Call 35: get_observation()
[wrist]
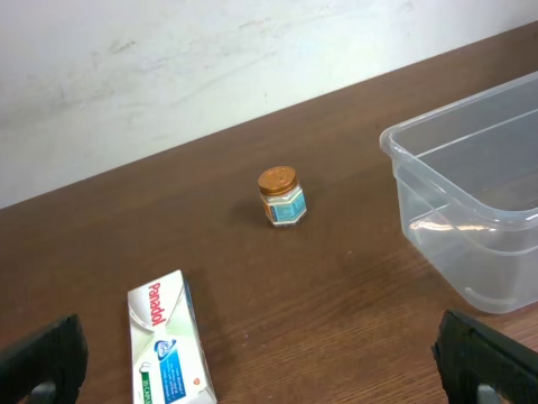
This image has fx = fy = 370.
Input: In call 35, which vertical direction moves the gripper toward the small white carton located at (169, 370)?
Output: down
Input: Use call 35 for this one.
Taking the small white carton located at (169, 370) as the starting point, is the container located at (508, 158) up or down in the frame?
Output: up
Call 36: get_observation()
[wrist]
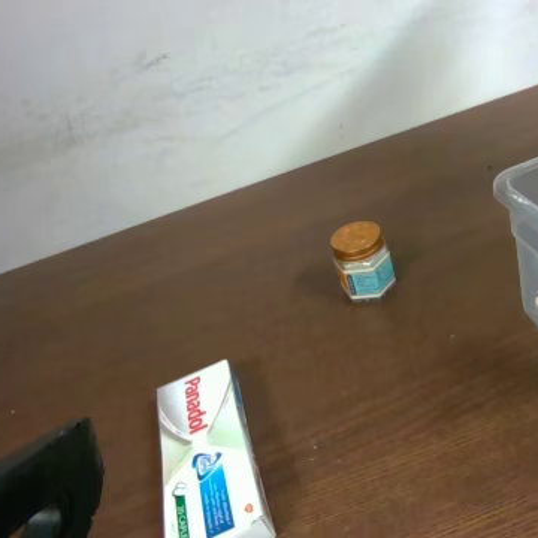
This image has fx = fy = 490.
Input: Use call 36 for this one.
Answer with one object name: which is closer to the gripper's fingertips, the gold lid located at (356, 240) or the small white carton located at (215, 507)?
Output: small white carton
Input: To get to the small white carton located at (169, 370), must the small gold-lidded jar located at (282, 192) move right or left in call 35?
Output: left
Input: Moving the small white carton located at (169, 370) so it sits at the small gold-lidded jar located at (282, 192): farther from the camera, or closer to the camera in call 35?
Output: farther
